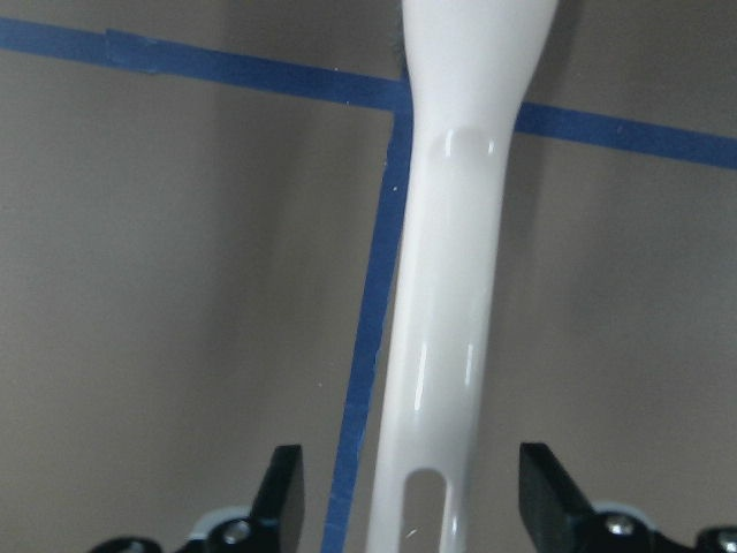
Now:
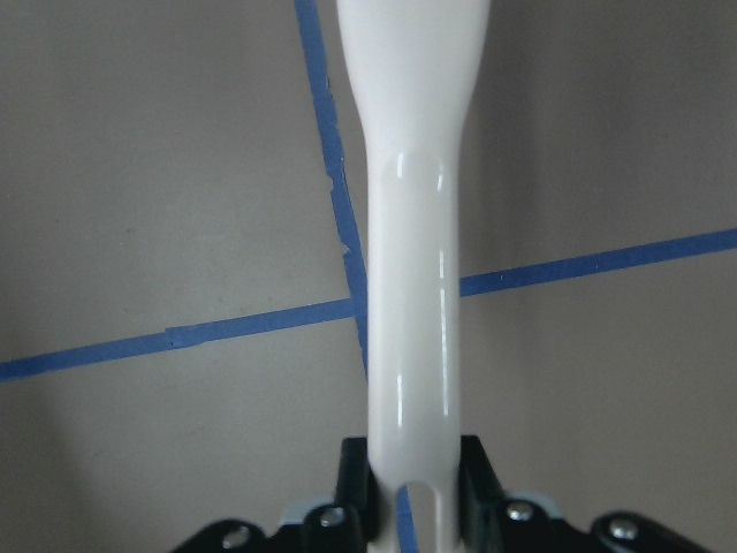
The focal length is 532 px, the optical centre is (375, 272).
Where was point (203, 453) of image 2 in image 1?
[112, 238]
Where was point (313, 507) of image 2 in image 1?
on the gripper
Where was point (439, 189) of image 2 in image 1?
moved
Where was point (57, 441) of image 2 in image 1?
out of view
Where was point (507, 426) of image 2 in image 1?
[533, 337]
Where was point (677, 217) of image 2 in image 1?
out of view
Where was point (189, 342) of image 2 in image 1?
[137, 65]
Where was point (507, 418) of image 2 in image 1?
[538, 326]
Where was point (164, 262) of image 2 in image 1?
out of view
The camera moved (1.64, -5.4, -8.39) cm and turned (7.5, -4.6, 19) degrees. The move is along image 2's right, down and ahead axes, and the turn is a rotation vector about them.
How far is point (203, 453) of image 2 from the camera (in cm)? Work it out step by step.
In image 1: (112, 238)
Lens distortion: small
Corrected for the turn = (112, 238) rotated by (-7.5, 4.6, -19) degrees = (175, 385)
Shift in y = 385 − 453 = -68 px
Pixels from centre = 385 − 272 = 113 px
Depth = (focal length × move down − pixels from centre × move ahead) / shift = (532 × (-5.4) − 113 × (-8.39)) / (-68) = (-2872.8 − (-948.07)) / (-68) = -1924.73 / (-68) = 28.3 cm
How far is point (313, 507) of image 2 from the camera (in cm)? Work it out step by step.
In image 1: it moves with the camera, so can't triangulate
Depth by eye ≈ 11.5 cm
